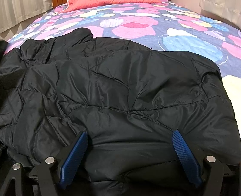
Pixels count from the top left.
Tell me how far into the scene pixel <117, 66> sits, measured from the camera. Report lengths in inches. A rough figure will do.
~6 in.
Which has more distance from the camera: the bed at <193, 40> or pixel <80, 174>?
The bed at <193, 40>.
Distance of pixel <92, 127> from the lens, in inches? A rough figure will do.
~4 in.
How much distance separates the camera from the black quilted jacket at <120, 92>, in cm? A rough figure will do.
~13 cm.
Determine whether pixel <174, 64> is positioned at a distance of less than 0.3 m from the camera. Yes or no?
Yes.
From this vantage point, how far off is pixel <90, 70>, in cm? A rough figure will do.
~16 cm.
